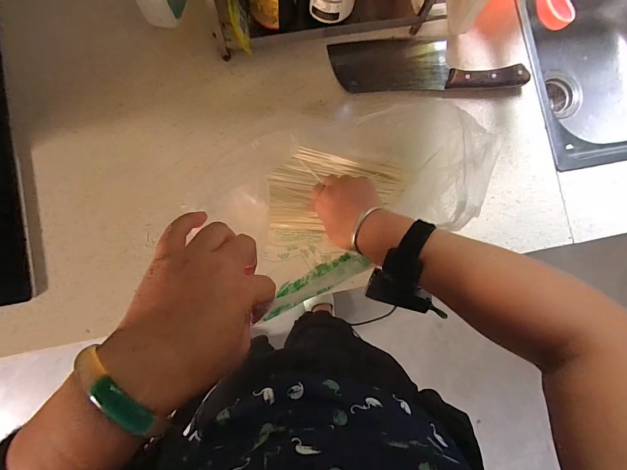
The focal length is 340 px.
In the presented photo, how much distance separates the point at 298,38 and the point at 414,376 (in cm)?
118.5

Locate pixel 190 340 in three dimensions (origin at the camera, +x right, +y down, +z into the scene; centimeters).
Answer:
(-7.0, 6.0, 19.4)

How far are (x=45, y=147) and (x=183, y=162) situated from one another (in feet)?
0.584

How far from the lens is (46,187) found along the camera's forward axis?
456 millimetres

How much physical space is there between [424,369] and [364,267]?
1056mm

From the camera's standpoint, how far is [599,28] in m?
0.724

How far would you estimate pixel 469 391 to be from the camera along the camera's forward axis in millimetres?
1193

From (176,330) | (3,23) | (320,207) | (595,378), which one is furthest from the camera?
(3,23)

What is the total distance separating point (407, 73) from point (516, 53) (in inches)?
7.20

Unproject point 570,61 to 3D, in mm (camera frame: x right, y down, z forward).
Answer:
(571, -387, 756)

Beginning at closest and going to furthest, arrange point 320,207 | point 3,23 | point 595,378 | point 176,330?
point 176,330
point 595,378
point 320,207
point 3,23

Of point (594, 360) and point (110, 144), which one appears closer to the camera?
point (594, 360)

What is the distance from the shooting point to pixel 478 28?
0.553 m

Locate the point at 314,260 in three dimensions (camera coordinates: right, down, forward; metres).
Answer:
(0.001, 0.032, 0.433)

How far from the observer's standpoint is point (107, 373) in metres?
0.174

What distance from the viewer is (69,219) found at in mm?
459

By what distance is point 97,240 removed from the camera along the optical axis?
46.4 centimetres

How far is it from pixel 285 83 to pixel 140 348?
1.413ft

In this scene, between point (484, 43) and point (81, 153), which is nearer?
point (81, 153)

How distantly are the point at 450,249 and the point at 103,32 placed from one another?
54.8 centimetres

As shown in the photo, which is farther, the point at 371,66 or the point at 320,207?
the point at 371,66

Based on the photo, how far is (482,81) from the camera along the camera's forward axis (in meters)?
0.507

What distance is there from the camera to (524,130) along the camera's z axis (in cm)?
52.4
